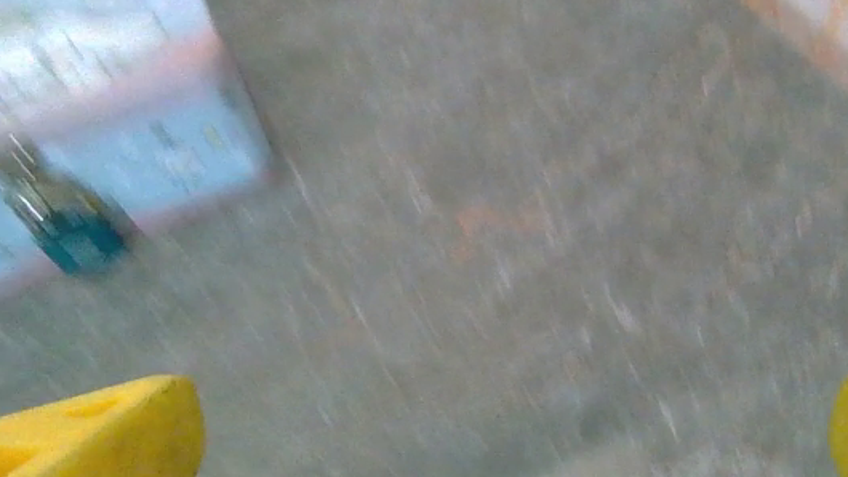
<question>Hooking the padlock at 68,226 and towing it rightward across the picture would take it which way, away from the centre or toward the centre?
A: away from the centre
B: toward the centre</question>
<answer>B</answer>
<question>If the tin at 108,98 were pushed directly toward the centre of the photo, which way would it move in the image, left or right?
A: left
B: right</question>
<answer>B</answer>
